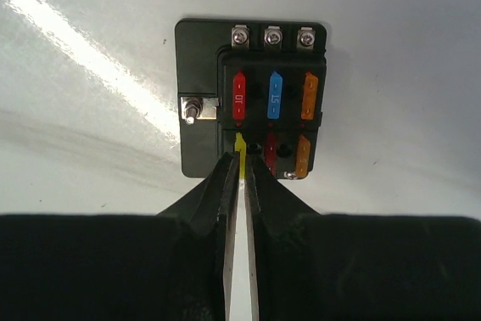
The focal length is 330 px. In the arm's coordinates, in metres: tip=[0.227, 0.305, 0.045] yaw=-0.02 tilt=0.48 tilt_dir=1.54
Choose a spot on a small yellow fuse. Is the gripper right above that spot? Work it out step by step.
Small yellow fuse: at (240, 146)
Spot straight below the gripper: (235, 153)
Error right in the picture ≈ 0.003 m
Error up in the picture ≈ 0.002 m
Picture right, in the arm's axes = (cos(yaw), sin(yaw)) = (cos(-0.02), sin(-0.02)) = (1.000, -0.020)
Picture up, in the arm's axes = (-sin(yaw), cos(yaw)) = (0.020, 1.000)
Move = error right · picture right + error up · picture up = 0.003 · (1.000, -0.020) + 0.002 · (0.020, 1.000) = (0.003, 0.002) m
Goal = tip + move = (0.227, 0.305) + (0.003, 0.002) = (0.230, 0.307) m
Distance to move = √(0.003² + 0.002²) = 0.004 m
Lined up (within 0.02 m)? 0.004 < 0.02, so yes
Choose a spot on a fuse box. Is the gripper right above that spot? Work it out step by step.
Fuse box: at (251, 76)
Spot straight below the gripper: (235, 153)
Error right in the picture ≈ 0.008 m
Error up in the picture ≈ 0.034 m
Picture right, in the arm's axes = (cos(yaw), sin(yaw)) = (cos(-0.02), sin(-0.02)) = (1.000, -0.020)
Picture up, in the arm's axes = (-sin(yaw), cos(yaw)) = (0.020, 1.000)
Move = error right · picture right + error up · picture up = 0.008 · (1.000, -0.020) + 0.034 · (0.020, 1.000) = (0.009, 0.034) m
Goal = tip + move = (0.227, 0.305) + (0.009, 0.034) = (0.236, 0.339) m
Distance to move = √(0.009² + 0.034²) = 0.035 m
Lined up (within 0.02 m)? 0.035 ≥ 0.02, so no
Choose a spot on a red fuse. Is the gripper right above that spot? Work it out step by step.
Red fuse: at (238, 95)
Spot straight below the gripper: (235, 153)
Error right in the picture ≈ 0.002 m
Error up in the picture ≈ 0.027 m
Picture right, in the arm's axes = (cos(yaw), sin(yaw)) = (cos(-0.02), sin(-0.02)) = (1.000, -0.020)
Picture up, in the arm's axes = (-sin(yaw), cos(yaw)) = (0.020, 1.000)
Move = error right · picture right + error up · picture up = 0.002 · (1.000, -0.020) + 0.027 · (0.020, 1.000) = (0.003, 0.027) m
Goal = tip + move = (0.227, 0.305) + (0.003, 0.027) = (0.230, 0.332) m
Distance to move = √(0.003² + 0.027²) = 0.027 m
Lined up (within 0.02 m)? 0.027 ≥ 0.02, so no
